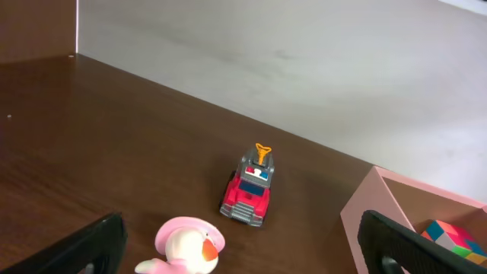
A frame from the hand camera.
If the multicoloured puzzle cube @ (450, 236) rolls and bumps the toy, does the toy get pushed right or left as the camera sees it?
Left.
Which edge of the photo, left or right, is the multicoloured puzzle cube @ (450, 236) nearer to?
Right.
